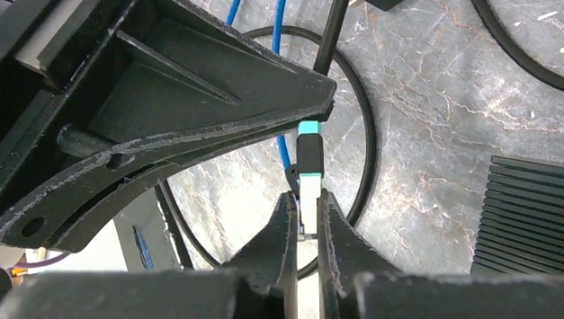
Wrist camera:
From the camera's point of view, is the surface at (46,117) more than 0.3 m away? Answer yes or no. No
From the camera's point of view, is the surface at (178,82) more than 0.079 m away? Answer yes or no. Yes
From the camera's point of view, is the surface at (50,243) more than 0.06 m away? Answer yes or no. Yes
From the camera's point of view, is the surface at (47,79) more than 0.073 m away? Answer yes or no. Yes
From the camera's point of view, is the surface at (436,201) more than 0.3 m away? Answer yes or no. No
